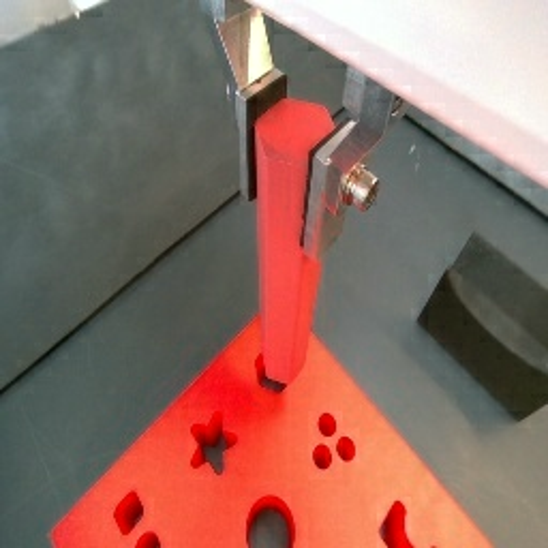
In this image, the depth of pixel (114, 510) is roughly 24.4 centimeters.
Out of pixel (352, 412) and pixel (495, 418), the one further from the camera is pixel (495, 418).
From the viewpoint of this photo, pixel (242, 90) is 12.9 centimeters away.
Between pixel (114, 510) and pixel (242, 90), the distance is 23.9 centimeters.
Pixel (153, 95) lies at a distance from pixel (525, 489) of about 48.1 centimeters.
